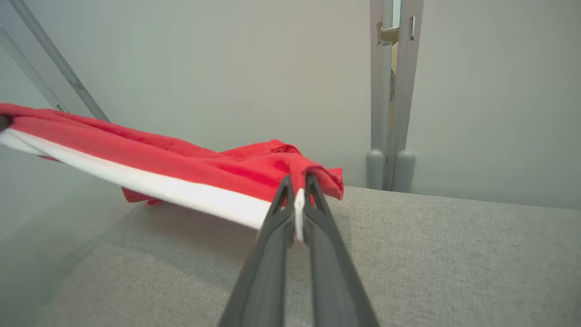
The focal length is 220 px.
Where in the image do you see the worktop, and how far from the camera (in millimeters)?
(454, 254), 202 millimeters

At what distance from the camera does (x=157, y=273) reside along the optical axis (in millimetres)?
238

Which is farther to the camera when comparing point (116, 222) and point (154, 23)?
point (154, 23)

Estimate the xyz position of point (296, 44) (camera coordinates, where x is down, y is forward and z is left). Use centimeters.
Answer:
(-23.6, 44.6, -1.2)

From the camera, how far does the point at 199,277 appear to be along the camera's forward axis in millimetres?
224

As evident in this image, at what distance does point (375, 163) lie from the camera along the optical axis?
21.52 inches

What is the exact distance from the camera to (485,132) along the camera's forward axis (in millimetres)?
417

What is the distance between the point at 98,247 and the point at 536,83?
686mm

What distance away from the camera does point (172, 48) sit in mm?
554

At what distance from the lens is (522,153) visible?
1.350 feet

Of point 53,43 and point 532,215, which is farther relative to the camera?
point 53,43

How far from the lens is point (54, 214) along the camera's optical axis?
38.3cm

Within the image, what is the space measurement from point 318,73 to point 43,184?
889 millimetres

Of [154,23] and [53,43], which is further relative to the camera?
[53,43]

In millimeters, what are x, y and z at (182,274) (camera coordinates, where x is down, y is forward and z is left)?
(114, 231, 111)

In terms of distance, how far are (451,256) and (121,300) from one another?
31.9 centimetres

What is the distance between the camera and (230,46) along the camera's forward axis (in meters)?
0.498

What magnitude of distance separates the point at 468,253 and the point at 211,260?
0.814 feet
